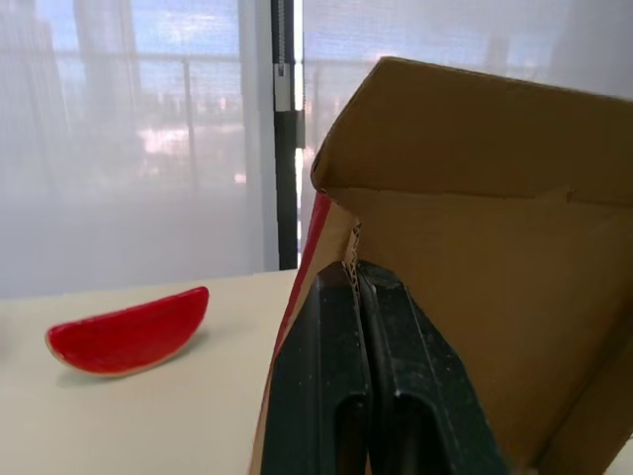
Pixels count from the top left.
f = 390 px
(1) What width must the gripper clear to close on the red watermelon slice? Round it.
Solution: 0.06 m.
